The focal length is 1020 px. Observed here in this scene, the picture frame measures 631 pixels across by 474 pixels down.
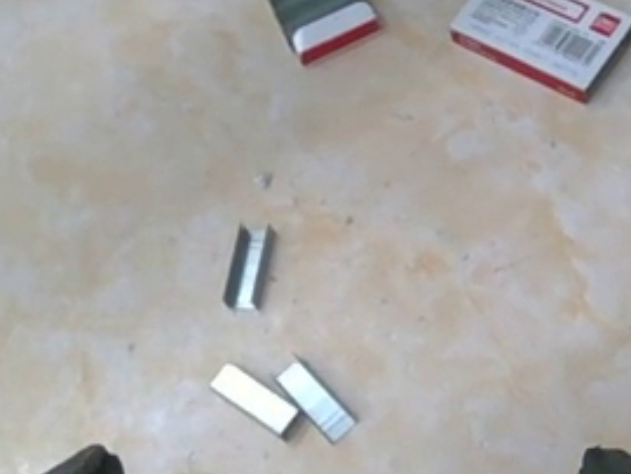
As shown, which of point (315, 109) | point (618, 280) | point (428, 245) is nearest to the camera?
point (618, 280)

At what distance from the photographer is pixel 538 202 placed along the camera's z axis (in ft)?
1.309

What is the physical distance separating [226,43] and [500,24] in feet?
0.421

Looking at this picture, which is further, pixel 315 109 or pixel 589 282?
pixel 315 109

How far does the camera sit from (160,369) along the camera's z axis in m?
0.407

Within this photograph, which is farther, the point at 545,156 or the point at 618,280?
the point at 545,156

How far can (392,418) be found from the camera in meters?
0.371

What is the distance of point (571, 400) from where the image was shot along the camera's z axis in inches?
14.04

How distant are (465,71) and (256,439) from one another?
0.591ft

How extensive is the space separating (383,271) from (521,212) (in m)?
0.059

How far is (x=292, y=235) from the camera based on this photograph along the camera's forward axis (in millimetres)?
422

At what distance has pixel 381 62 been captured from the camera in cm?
45.3

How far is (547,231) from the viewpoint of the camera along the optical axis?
39.2 centimetres

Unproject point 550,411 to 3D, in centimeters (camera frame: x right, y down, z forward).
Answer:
(8.5, 6.3, 35.7)

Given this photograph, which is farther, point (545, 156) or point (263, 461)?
point (545, 156)

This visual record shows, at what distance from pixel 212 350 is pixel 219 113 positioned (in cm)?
11.5

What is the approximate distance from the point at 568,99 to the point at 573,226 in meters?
0.060

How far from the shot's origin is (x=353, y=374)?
38.4cm

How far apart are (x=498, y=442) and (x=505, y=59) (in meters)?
0.164

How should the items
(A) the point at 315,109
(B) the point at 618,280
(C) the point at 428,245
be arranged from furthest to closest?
(A) the point at 315,109, (C) the point at 428,245, (B) the point at 618,280

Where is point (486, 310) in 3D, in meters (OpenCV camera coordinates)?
(0.066, 0.028, 0.382)

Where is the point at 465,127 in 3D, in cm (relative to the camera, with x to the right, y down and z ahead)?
(6.3, -4.5, 42.5)

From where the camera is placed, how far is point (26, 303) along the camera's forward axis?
0.440 meters
